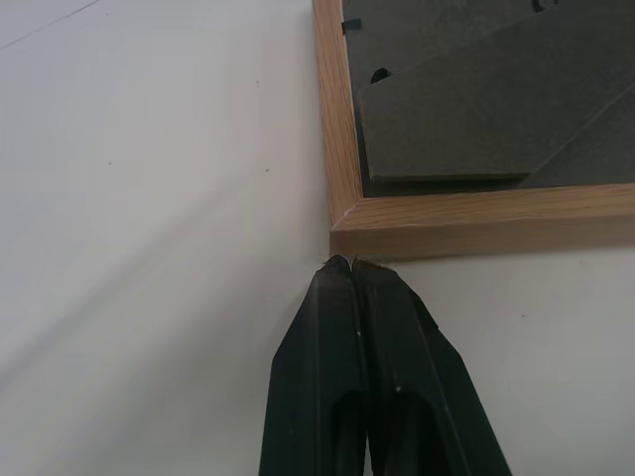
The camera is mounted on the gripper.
- measured depth of the surface at (x=437, y=74): 0.103 m
- depth order the surface at (x=148, y=254) vs the surface at (x=546, y=126) - farther: the surface at (x=148, y=254)
- estimated 3D distance, the surface at (x=571, y=224) to the surface at (x=418, y=30): 0.075 m
- the surface at (x=418, y=30) camera range: 0.121 m
- true distance the surface at (x=429, y=215) to the surface at (x=391, y=265): 0.022 m
- sensor-to-surface at (x=429, y=215) distance: 0.090 m
- estimated 3D distance, the surface at (x=148, y=254) to the surface at (x=546, y=126): 0.113 m
- viewer distance to the surface at (x=391, y=265): 0.107 m
